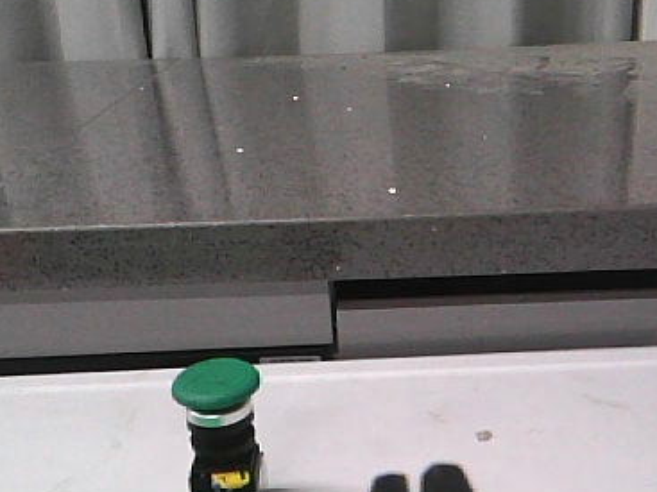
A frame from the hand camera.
In this image, the depth of the surface at <24, 281> is roughly 54 cm.
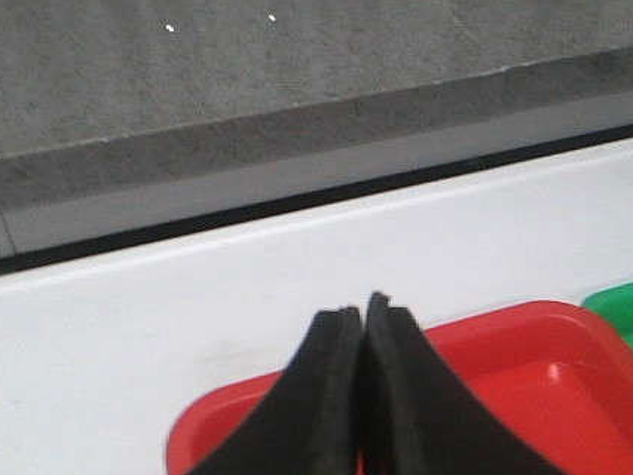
In this image, the depth of the surface at <526, 394> is roughly 43 cm.
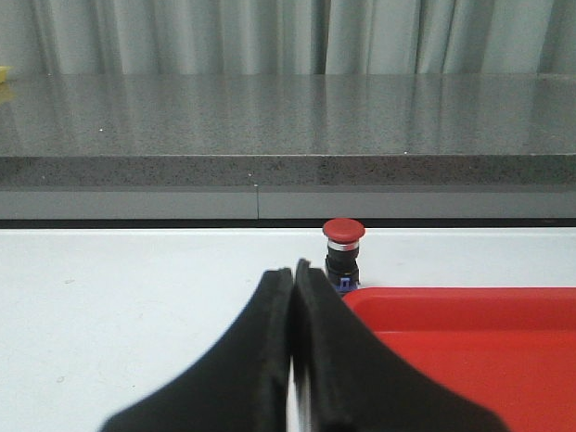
In this image, the depth of the surface at <38, 235> is roughly 57 cm.
